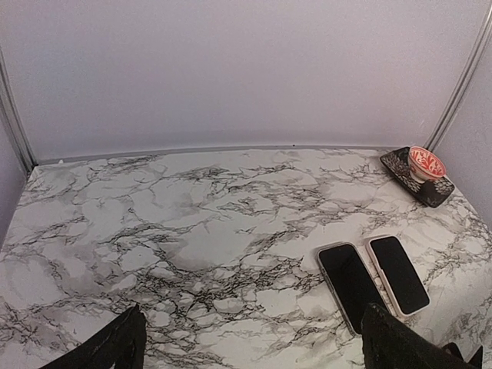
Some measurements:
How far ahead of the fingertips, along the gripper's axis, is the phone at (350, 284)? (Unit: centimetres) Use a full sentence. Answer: To be level with the phone at (350, 284), the gripper must still advance 20 cm.
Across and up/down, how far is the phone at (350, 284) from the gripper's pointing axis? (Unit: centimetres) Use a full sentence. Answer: To line the gripper up with the phone at (350, 284) in its own frame, it should move 15 cm to the right and 19 cm down.
